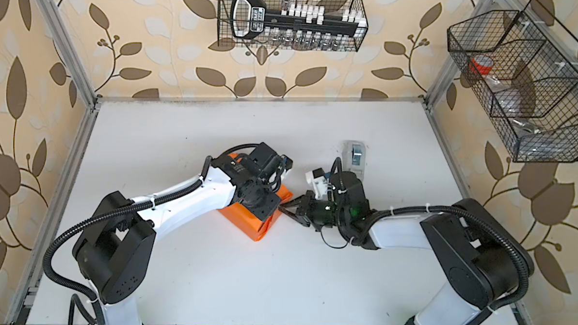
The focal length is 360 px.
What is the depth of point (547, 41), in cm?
75.4
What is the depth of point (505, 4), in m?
0.90
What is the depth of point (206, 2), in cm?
97.6
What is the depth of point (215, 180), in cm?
59.9
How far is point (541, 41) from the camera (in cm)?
76.7
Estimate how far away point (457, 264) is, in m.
0.48
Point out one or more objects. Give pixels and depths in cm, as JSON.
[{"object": "red capped item in basket", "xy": [481, 62], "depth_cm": 88.6}, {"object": "black tool set in basket", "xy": [249, 18], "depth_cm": 86.1}]
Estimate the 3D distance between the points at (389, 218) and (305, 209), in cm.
20.5
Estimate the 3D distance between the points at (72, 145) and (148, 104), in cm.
28.1
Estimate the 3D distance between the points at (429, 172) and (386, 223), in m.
0.50
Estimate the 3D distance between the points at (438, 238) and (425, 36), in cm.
76.8
